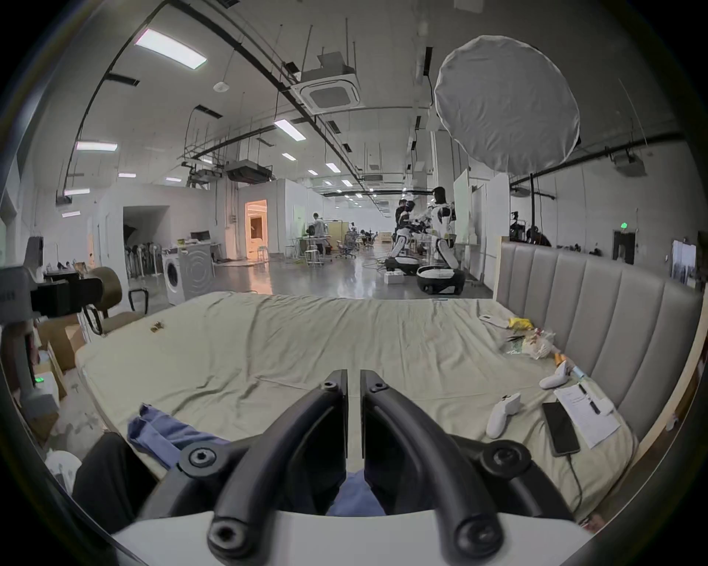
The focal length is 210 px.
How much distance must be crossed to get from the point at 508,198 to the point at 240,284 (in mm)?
4780

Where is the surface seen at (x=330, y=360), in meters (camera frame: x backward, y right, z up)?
(-0.594, -0.071, -0.230)

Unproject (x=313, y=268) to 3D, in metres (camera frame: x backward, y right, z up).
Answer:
(-5.294, -1.027, 0.380)

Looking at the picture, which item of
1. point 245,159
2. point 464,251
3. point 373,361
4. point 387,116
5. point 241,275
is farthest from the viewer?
point 245,159

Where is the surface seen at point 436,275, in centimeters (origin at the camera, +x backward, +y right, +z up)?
(-278.5, 114.5, 11.4)

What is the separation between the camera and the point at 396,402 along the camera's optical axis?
0.237 feet

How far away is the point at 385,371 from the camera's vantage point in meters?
0.539

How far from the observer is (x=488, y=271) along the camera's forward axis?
292.6 centimetres

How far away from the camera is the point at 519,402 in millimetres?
319

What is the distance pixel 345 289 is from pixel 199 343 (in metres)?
2.892

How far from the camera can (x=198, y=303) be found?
1065 mm

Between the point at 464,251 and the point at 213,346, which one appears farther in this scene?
the point at 464,251

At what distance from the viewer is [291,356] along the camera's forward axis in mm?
610

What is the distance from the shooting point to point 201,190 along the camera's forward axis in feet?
19.575

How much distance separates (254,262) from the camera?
6419 mm

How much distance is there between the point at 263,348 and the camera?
64.6 cm

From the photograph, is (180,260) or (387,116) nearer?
(180,260)

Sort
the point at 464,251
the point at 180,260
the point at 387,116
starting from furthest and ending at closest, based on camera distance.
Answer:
the point at 387,116 → the point at 464,251 → the point at 180,260

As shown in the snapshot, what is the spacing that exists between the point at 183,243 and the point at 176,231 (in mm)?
5032

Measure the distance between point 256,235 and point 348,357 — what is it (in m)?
7.977

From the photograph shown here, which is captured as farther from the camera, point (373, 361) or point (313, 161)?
point (313, 161)

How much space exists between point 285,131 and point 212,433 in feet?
17.615

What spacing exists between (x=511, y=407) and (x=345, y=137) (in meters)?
8.890
